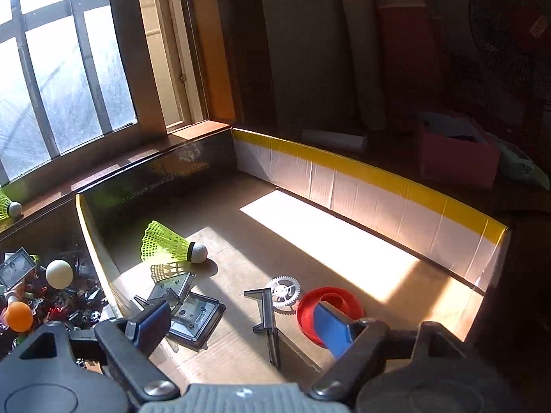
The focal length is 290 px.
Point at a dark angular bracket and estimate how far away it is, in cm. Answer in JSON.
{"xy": [267, 318], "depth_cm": 28.8}
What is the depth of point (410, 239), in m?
0.330
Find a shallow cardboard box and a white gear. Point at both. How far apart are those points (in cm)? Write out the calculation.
Shallow cardboard box: at (384, 182), depth ~ 33.3 cm
White gear: at (285, 291), depth ~ 31.8 cm
Gap across the image ~ 18.4 cm
Depth gap = 33.3 - 31.8 = 1.5 cm
Total distance = sqrt(gap across the image**2 + depth gap**2) = sqrt(18.4**2 + 1.5**2) = 18.5 cm
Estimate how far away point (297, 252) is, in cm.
37.5
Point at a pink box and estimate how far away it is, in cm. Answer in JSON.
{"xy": [458, 150], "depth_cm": 42.5}
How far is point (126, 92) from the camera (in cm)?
49.8
